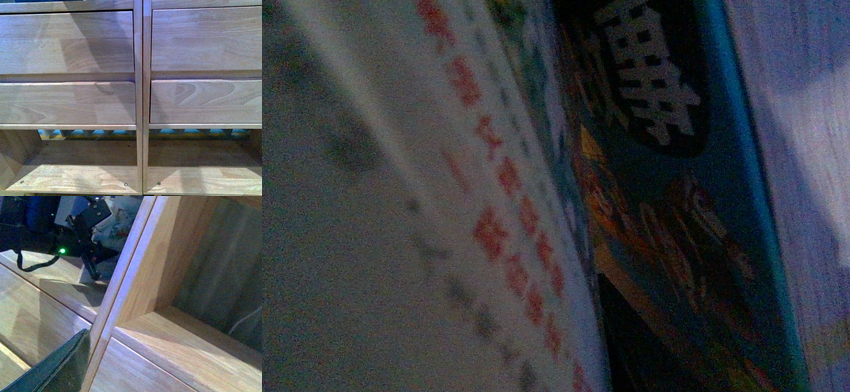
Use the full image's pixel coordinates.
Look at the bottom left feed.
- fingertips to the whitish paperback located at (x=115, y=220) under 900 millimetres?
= yes
